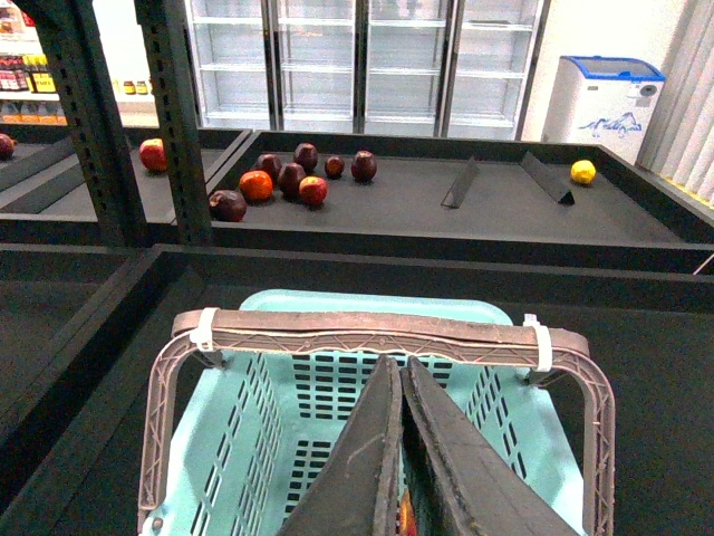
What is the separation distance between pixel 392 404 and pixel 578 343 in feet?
0.786

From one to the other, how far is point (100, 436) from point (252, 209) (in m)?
0.740

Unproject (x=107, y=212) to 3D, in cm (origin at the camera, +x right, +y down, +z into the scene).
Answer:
(-46.5, -11.4, 82.7)

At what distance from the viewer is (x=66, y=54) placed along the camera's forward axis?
2.212 feet

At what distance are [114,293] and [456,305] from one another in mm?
543

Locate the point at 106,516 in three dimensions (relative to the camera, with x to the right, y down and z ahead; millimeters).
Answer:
(-267, 260, 471)

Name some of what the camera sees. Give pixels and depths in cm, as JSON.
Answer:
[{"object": "open basket", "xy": [335, 313], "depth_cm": 28.5}, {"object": "handle", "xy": [379, 329], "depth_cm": 27.8}]

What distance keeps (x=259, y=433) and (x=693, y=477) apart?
513 millimetres

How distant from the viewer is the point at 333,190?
1330mm

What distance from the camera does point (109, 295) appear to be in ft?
2.306

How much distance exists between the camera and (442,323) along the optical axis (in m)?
0.281

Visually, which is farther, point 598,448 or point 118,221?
point 118,221

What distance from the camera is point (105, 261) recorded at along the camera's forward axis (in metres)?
0.842

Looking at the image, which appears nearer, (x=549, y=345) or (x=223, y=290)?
(x=549, y=345)

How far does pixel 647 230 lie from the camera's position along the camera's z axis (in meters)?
1.125

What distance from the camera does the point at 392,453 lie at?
0.069m

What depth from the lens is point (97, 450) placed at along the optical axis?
1.760ft
